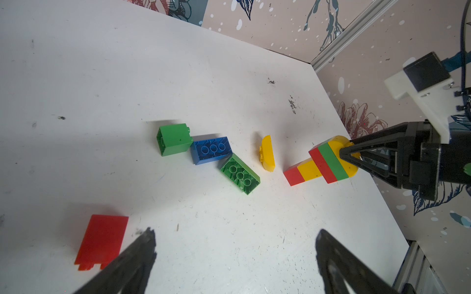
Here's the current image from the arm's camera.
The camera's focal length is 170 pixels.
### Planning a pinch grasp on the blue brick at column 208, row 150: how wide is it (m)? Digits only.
0.036

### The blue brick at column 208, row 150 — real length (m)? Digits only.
0.069

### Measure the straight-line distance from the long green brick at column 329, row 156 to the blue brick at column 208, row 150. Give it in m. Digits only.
0.204

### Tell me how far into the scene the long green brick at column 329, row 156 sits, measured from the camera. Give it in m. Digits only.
0.282

